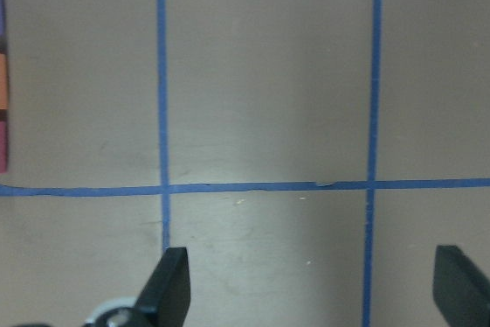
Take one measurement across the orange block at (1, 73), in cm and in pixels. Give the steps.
Actual size ~ 6.1 cm
Edges: (1, 53), (1, 108)
Size in the image = 108 - 53 = 55 px
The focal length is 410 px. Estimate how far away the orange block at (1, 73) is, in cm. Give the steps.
Depth = focal length * actual size / size in the image = 410 * 6.1 / 55 = 45.5 cm
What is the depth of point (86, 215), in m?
0.478
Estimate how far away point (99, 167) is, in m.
0.472
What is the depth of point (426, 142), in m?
0.472
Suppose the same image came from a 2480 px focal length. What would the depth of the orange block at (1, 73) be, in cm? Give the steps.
Depth = focal length * actual size / size in the image = 2480 * 6.1 / 55 = 275.1 cm
